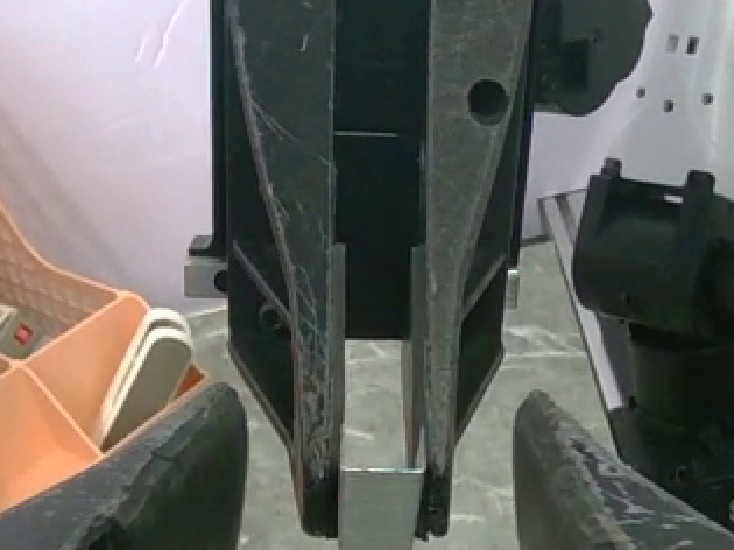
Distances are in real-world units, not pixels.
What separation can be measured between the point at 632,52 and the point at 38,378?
1.337 feet

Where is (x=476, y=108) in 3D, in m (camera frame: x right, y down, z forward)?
(0.022, -0.032, 0.195)

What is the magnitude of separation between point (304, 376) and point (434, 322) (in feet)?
0.079

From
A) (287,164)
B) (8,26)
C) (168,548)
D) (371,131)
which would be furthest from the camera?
(8,26)

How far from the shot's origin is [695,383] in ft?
1.631

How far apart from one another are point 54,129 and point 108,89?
0.055 metres

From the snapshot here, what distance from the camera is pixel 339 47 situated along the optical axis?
20.4cm

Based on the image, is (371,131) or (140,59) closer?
(371,131)

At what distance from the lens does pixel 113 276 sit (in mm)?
840

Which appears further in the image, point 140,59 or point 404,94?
point 140,59

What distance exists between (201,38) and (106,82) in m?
0.081

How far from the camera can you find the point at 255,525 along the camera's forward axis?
22.29 inches

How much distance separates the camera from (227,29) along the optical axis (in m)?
0.201

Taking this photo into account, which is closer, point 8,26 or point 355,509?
point 355,509

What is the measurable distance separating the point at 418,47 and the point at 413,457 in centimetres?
8.4

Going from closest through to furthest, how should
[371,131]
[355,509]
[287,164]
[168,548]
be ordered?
[168,548], [355,509], [287,164], [371,131]

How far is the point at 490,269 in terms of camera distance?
0.679 ft

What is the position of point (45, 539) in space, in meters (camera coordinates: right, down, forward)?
(-0.029, 0.024, 0.091)

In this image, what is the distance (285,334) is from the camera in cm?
19.8

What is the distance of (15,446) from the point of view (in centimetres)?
60.1

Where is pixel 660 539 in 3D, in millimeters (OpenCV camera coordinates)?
(27, 24, 89)

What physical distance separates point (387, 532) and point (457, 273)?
46 millimetres

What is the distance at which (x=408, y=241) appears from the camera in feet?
0.685
